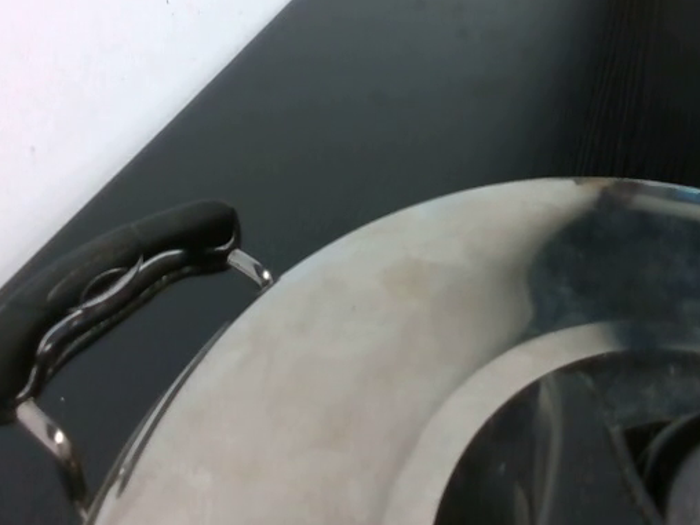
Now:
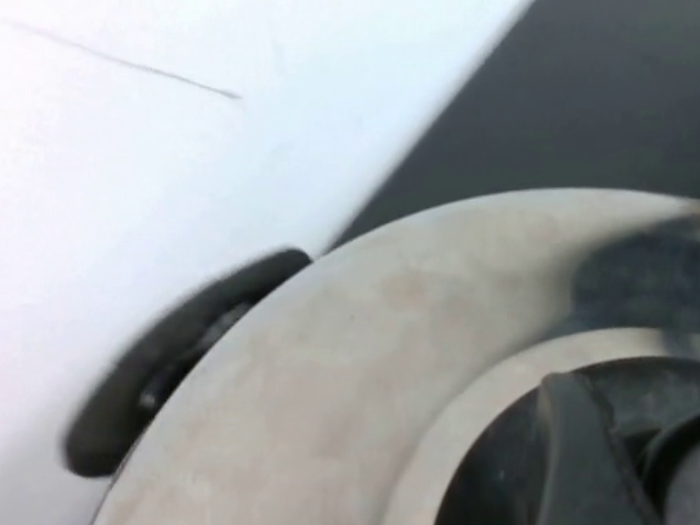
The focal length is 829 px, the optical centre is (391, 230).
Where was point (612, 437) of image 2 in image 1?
on the gripper
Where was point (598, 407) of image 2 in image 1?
on the gripper
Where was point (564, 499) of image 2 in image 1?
on the gripper
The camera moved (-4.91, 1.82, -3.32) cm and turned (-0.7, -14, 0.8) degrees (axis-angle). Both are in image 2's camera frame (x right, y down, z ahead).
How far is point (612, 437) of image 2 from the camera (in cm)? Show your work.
Same point in image 1: it moves with the camera, so can't triangulate
Estimated depth ≈ 9.2 cm
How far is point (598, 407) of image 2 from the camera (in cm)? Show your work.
Same point in image 1: it moves with the camera, so can't triangulate
Estimated depth ≈ 10.0 cm
